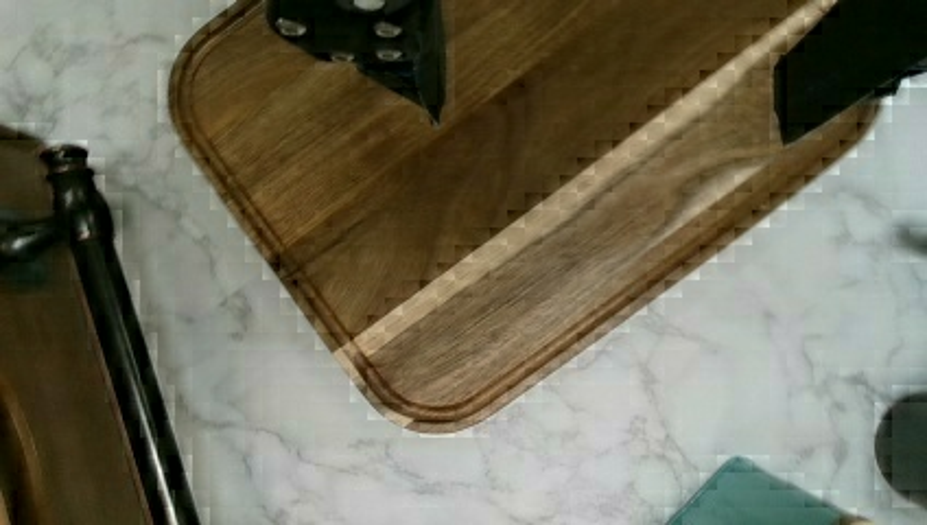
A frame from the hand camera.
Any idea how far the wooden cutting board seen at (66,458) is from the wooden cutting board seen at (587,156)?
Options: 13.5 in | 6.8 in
13.5 in

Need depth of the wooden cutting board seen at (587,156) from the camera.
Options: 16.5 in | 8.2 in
16.5 in

